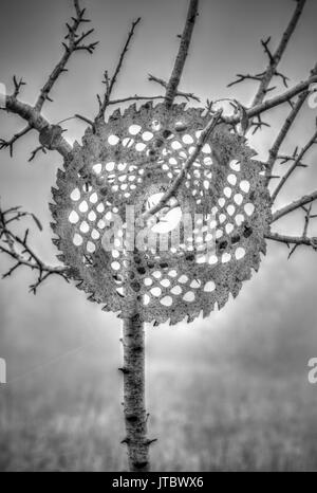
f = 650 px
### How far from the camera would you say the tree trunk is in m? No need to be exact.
1.32

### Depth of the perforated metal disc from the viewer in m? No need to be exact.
1.08

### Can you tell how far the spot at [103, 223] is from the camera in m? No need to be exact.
1.03

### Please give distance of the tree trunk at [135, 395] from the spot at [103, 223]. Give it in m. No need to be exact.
0.45

